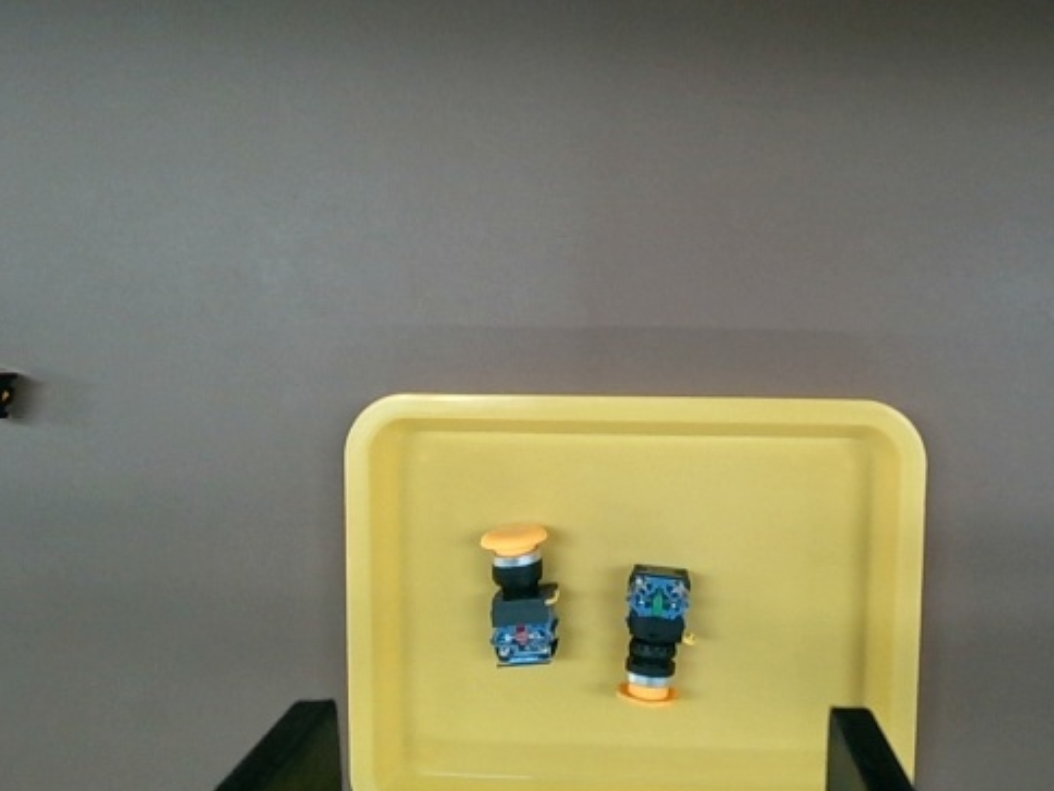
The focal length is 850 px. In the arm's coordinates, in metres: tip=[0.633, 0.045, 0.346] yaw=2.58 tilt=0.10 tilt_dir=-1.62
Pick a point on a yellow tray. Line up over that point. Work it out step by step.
Yellow tray: at (817, 548)
Where the gripper would land: (653, 503)
Offset right in the picture ≈ 0.098 m
Offset up in the picture ≈ -0.028 m
Picture right, in the arm's axes = (cos(yaw), sin(yaw)) = (cos(2.58), sin(2.58)) = (-0.846, 0.533)
Picture up, in the arm's axes = (-sin(yaw), cos(yaw)) = (-0.533, -0.846)
Move = offset right * picture right + offset up * picture up = 0.098 * (-0.846, 0.533) + (-0.028) * (-0.533, -0.846) = (-0.068, 0.076) m
Target = tip + move = (0.633, 0.045) + (-0.068, 0.076) = (0.565, 0.121) m
Length of the move = sqrt((-0.068)^2 + 0.076^2) = 0.102 m
Lined up before the move (within 0.02 m)? 0.102 >= 0.02, so no
